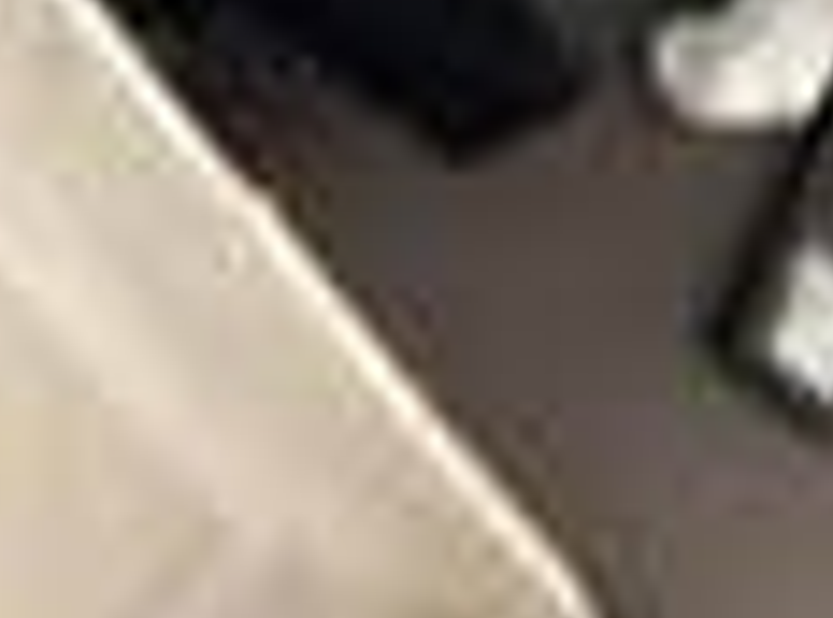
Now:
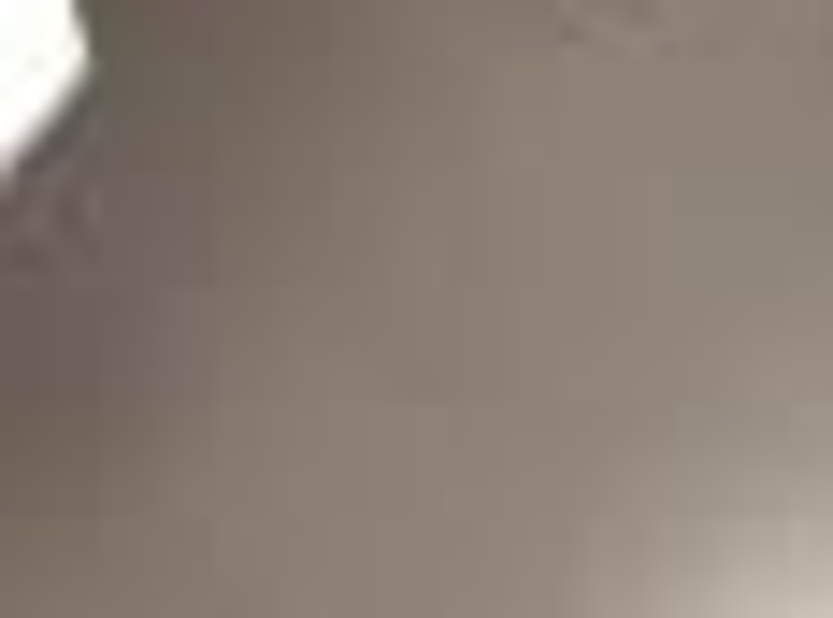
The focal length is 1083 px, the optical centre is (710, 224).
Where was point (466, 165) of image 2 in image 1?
out of view
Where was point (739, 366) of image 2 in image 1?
out of view
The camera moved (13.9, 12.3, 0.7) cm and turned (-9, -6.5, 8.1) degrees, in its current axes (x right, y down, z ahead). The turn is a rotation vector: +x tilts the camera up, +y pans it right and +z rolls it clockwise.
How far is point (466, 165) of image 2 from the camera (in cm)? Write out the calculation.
Same point in image 1: out of view, so can't triangulate
Depth ≈ 44.1 cm
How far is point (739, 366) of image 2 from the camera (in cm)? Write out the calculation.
Same point in image 1: out of view, so can't triangulate
Depth ≈ 49.0 cm
